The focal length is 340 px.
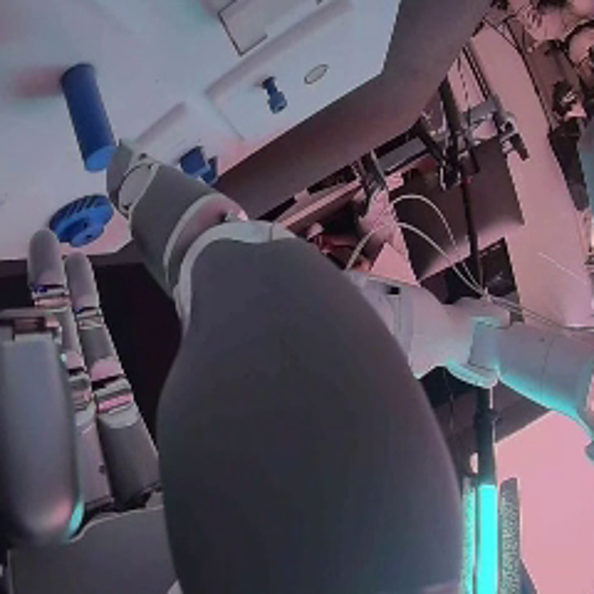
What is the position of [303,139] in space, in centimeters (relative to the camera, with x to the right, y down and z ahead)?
(1.4, -16.2, 42.7)

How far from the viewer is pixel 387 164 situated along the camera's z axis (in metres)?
1.367

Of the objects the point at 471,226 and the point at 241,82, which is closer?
the point at 241,82

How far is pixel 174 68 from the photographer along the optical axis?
0.543ft

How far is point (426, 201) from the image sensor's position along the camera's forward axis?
1446mm

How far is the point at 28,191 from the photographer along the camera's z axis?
167mm

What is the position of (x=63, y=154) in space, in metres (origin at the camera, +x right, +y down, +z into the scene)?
(-0.138, -0.074, 0.162)

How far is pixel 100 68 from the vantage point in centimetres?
12.9

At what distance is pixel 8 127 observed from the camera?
0.371 ft

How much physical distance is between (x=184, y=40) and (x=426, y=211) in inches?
58.65

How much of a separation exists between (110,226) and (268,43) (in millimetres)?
223

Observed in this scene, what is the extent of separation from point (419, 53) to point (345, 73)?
13.8cm

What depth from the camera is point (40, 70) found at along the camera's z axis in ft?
0.343

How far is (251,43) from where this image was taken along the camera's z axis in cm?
15.6

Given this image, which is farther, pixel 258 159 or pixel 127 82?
pixel 258 159

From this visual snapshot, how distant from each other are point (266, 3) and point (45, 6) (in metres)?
0.099

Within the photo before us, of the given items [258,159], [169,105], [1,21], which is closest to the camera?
[1,21]

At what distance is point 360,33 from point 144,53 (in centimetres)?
17.7

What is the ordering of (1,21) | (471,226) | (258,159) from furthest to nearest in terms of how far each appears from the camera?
(471,226) > (258,159) > (1,21)

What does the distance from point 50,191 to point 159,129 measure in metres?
0.088

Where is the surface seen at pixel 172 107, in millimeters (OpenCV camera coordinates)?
(-77, -103, 198)

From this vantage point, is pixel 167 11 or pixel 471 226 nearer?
pixel 167 11

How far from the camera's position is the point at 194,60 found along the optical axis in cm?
17.0
